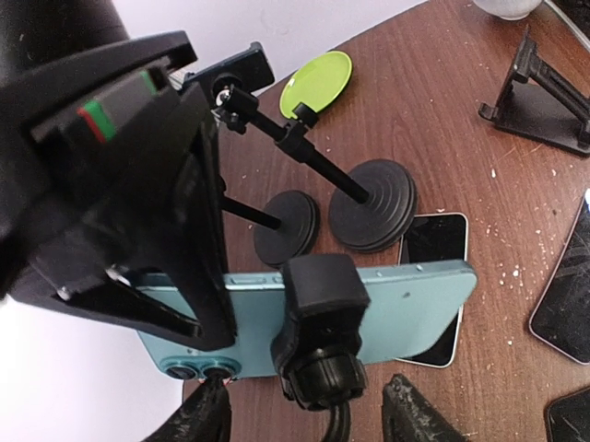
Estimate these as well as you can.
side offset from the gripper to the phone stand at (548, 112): Right 25.0 cm.
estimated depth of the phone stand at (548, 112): 23.6 cm.
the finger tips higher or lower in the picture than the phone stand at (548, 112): Lower.
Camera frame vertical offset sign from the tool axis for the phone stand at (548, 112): Up.
